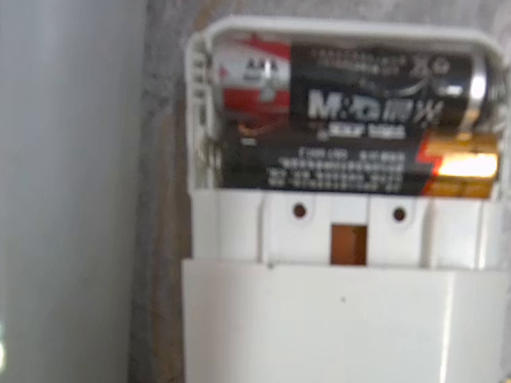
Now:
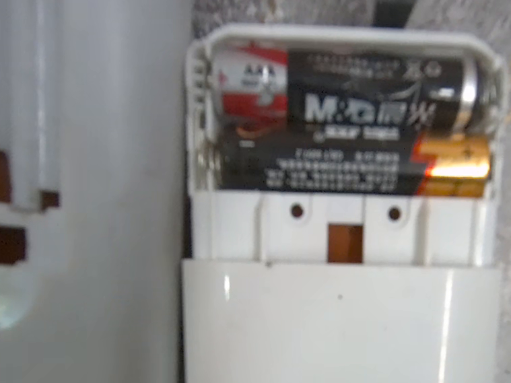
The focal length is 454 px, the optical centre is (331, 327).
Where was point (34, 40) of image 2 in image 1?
moved
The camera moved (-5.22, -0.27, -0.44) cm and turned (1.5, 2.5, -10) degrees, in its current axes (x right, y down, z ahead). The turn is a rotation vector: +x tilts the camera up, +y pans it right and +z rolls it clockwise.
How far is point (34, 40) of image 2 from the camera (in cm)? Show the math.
Match in image 1: it moved, so can't triangulate
Depth by eye ≈ 6.8 cm
